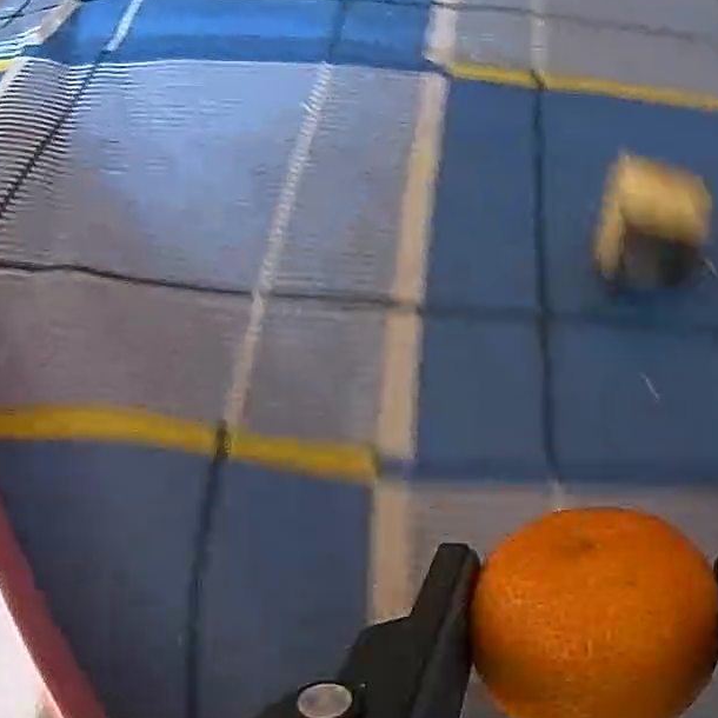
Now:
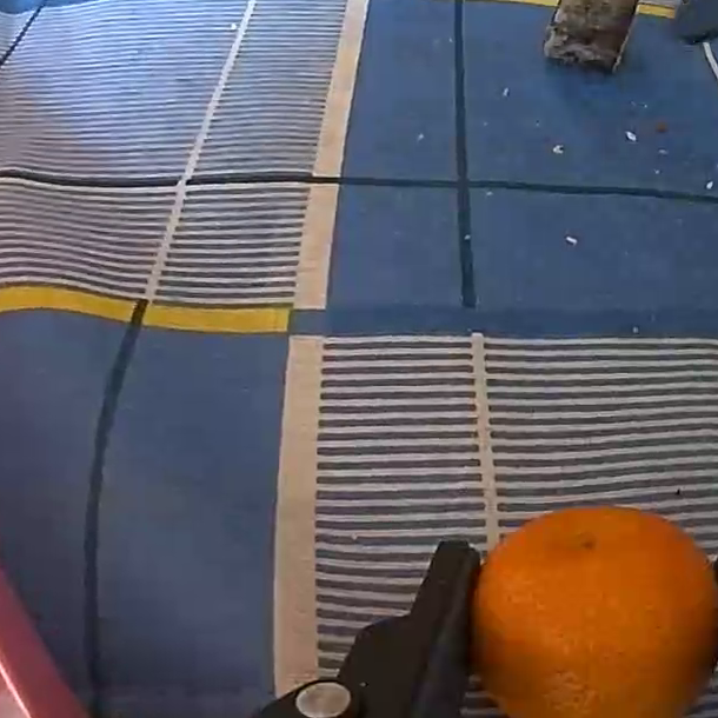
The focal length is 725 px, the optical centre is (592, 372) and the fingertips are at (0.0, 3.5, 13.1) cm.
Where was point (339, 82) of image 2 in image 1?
[417, 187]
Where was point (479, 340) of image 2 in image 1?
[558, 490]
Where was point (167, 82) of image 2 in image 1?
[238, 170]
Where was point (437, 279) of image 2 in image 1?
[519, 426]
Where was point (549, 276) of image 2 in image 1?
[626, 422]
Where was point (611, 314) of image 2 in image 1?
[682, 463]
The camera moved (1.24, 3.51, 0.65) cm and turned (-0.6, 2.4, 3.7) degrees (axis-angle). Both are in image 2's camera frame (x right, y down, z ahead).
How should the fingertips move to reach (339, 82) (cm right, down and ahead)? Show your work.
Match in image 1: (417, 187)
Lens distortion: too large to triangulate
Depth ≈ 20.3 cm
Right of the camera ≈ -7.9 cm
Down from the camera ≈ -9.0 cm
Offset = (right, down, depth) − fingertips = (-7.9, -9.0, 20.3) − (0.0, 3.5, 13.1) = (-7.9, -12.5, 7.2) cm
Between the fingers? no
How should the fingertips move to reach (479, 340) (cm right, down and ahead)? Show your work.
Match in image 1: (558, 490)
Lens distortion: small
Without the rotation = (558, 490) rotated by (0.6, -2.4, -3.7) degrees = (535, 485)
Disparity in y = 485 − 340 = 145 px
Pixels from centre = 485 − 372 = 113 px
Depth = (focal length × move down − pixels from centre × move ahead) / disparity = (725 × 3.51 − 113 × 0.65) / 145 = (2544.75 − 73.45) / 145 = 2471.3 / 145 = 17.0 cm
Right of the camera = (x − centre x) × depth / focal length = (479 − 592) × 17.0 / 725 = -2.6 cm
Down from the camera = (y − centre y) × depth / focal length = (340 − 372) × 17.0 / 725 = -0.8 cm
Offset = (right, down, depth) − fingertips = (-2.6, -0.8, 17.0) − (0.0, 3.5, 13.1) = (-2.6, -4.3, 3.9) cm
Between the fingers? no
